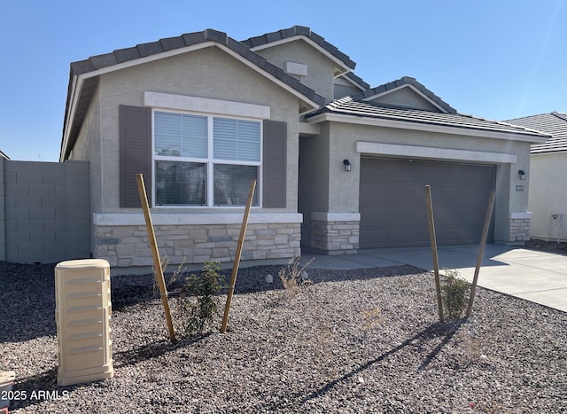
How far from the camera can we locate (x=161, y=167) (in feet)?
23.9

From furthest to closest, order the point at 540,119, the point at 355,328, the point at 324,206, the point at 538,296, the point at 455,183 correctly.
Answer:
1. the point at 540,119
2. the point at 455,183
3. the point at 324,206
4. the point at 538,296
5. the point at 355,328

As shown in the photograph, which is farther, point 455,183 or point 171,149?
point 455,183

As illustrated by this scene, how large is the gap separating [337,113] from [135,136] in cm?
467

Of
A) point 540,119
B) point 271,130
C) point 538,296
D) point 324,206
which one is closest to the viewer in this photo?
point 538,296

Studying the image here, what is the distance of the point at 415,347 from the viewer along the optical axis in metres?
4.38

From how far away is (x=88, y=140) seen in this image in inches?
349

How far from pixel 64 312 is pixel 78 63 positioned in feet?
15.4

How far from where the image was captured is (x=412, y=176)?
11453 millimetres

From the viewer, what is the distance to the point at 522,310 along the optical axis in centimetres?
580

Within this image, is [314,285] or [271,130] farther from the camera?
[271,130]

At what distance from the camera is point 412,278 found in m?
7.62

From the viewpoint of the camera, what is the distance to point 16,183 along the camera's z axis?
823 centimetres

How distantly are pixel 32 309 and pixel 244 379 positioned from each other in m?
3.64

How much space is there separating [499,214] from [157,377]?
12033 millimetres

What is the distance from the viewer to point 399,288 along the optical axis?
6898mm

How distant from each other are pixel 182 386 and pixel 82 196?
6.56 meters

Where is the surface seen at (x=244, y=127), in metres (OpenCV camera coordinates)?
(-0.78, -1.57, 7.94)

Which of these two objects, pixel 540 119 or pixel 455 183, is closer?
pixel 455 183

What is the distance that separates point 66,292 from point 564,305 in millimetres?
6604

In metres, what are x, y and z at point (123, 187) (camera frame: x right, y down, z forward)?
(-2.78, -0.34, 6.99)

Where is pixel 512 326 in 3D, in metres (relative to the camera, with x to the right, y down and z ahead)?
(2.92, 1.52, 5.13)

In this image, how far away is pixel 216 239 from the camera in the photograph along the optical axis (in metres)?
7.74
